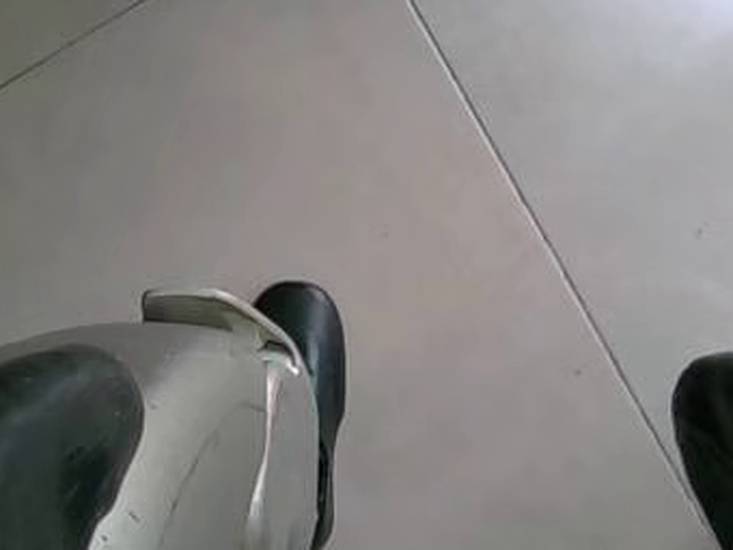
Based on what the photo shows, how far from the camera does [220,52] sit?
63.1 centimetres

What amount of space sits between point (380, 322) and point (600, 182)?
0.188 meters

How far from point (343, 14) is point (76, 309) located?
0.949ft

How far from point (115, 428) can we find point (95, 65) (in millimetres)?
583

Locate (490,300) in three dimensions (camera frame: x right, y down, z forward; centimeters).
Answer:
(9.0, 1.9, 63.8)

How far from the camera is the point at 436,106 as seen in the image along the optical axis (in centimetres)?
63.4

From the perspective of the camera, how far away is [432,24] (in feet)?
2.074

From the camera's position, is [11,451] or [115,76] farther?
[115,76]

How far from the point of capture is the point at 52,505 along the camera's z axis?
3.10 inches

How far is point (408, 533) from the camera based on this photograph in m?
0.643

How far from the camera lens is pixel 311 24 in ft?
2.071

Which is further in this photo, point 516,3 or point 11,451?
point 516,3

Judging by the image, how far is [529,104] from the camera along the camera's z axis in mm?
634

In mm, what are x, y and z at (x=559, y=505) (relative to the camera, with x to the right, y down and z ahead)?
(142, 171, 644)

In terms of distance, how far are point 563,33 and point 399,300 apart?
22.4 centimetres

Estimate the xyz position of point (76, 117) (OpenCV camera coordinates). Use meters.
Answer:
(-0.211, -0.114, 0.631)

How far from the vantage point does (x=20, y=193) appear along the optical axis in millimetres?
632

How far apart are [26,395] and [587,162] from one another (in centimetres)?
59.6

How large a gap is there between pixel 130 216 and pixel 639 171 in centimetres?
36.9

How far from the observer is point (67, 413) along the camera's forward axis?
0.275 ft
